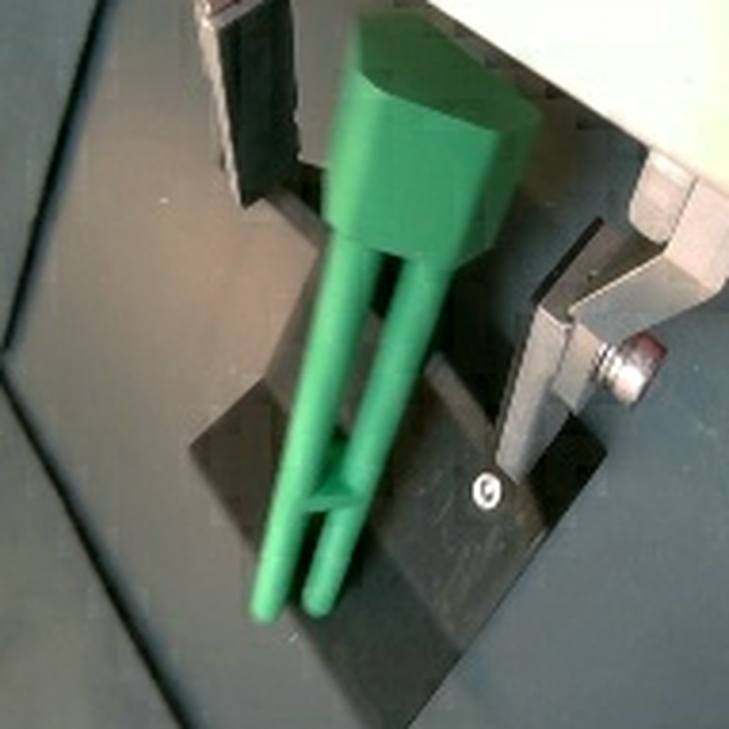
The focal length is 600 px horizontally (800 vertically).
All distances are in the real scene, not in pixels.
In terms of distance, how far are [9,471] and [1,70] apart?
0.563ft

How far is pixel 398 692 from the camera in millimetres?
211

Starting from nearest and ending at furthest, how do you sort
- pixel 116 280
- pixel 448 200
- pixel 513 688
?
pixel 448 200 < pixel 513 688 < pixel 116 280

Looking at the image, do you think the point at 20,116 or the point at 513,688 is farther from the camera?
the point at 20,116

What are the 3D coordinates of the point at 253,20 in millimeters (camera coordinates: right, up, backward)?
(-26, 60, -141)

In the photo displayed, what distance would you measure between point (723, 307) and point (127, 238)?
0.268 metres

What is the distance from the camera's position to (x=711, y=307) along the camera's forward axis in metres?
0.178

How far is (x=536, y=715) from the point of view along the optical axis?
0.696 ft

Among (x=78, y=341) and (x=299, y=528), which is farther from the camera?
(x=78, y=341)

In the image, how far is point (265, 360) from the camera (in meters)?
0.267

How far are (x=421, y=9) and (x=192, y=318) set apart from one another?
14.9cm

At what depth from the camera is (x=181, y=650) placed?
0.310 metres

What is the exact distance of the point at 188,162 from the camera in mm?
284

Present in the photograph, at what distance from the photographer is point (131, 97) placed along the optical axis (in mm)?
303

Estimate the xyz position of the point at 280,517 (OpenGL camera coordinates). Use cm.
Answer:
(-2.6, -3.5, -18.0)

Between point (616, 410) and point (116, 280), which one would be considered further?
point (116, 280)

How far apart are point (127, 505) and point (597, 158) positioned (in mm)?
267

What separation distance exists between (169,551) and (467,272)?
195 mm

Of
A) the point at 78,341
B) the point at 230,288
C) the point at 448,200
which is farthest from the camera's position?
the point at 78,341

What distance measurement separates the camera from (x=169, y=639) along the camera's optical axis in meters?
0.314

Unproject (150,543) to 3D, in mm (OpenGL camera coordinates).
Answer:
(-116, -73, -318)

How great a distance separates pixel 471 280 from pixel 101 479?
0.773ft

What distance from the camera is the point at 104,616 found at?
32.2 cm
